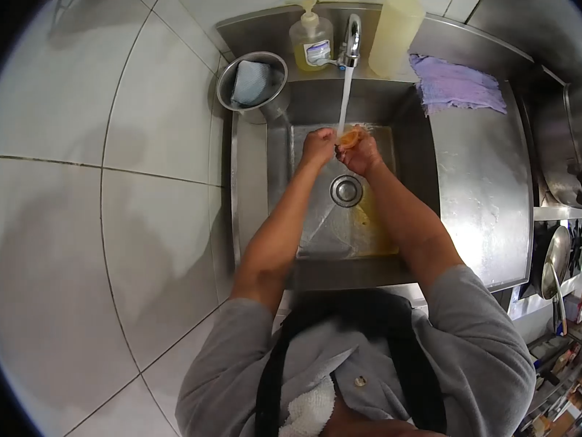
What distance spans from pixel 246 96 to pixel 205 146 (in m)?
0.150

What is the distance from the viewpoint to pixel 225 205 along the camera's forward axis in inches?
22.67

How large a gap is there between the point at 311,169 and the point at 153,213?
1.024ft

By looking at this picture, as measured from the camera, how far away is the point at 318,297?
481 millimetres

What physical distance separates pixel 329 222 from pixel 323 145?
0.392m

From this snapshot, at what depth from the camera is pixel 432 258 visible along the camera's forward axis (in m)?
0.269

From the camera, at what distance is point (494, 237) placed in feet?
1.376

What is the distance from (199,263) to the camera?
0.454 meters

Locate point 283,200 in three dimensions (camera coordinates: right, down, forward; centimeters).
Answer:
(-1.4, -3.3, 41.0)

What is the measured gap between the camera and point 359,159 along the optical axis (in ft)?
1.540

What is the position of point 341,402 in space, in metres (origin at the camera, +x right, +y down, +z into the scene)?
(0.041, 0.165, 0.146)

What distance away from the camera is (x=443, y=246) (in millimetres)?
276

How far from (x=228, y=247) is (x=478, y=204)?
667mm

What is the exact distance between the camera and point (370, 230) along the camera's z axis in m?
0.773

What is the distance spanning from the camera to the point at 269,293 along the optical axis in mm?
327

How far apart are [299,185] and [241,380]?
1.101 ft

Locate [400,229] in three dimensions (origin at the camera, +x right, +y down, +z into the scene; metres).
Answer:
(0.182, 0.018, 0.340)
